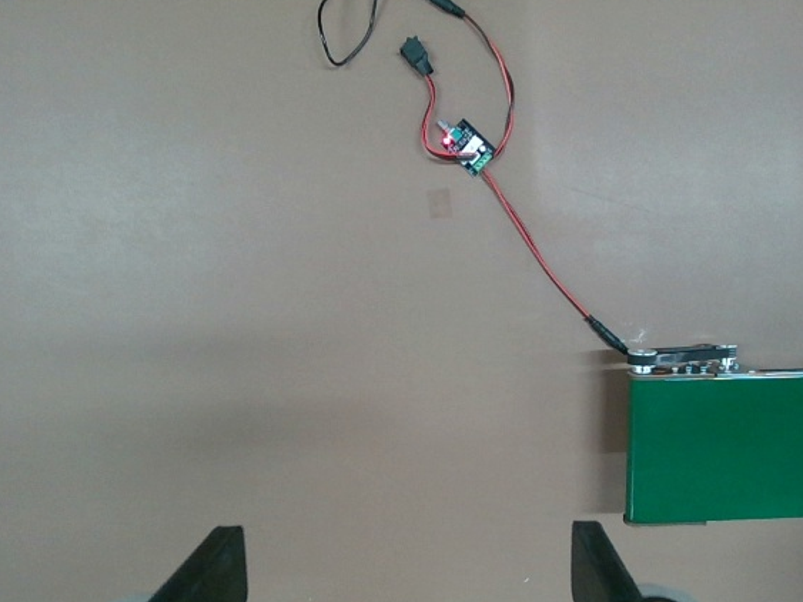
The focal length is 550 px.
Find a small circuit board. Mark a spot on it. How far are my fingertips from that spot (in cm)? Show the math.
Where the fingertips would meet: at (411, 536), depth ~ 16.4 cm
Small circuit board: at (462, 139), depth ~ 55.9 cm
Ahead = object depth - fingertip depth = 55.9 - 16.4 = 39.5 cm
Right of the fingertips ~ 2.7 cm
Down from the fingertips ~ -25.3 cm
Total distance = sqrt(ahead**2 + right**2 + down**2) = sqrt(39.5**2 + 2.7**2 + (-25.3)**2) = 47.0 cm
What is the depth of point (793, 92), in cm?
57.2
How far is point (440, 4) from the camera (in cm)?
54.9
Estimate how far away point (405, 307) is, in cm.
59.4
